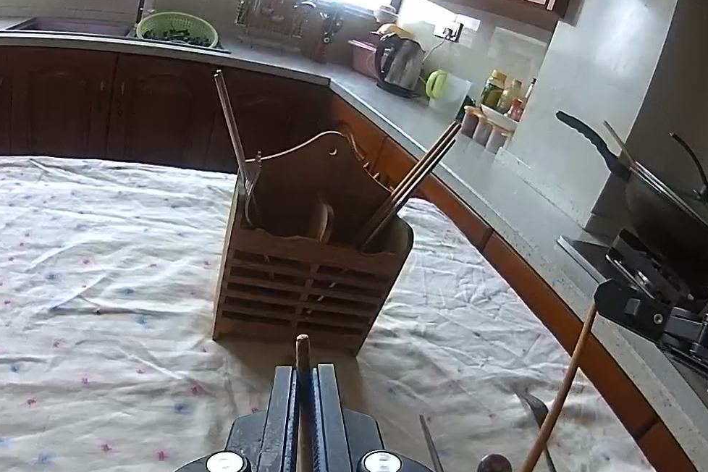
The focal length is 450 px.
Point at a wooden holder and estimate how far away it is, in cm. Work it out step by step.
Pixel: (282, 287)
Edges: (227, 230), (410, 249)
Size in the image = √((410 − 227)² + (249 − 230)²) = 184 px
Actual size ≈ 14.7 cm
Depth = focal length × actual size ÷ size in the image = 450 × 14.7 ÷ 184 = 36.0 cm
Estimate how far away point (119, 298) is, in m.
0.39
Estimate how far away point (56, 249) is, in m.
0.42
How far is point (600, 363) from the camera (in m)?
0.52
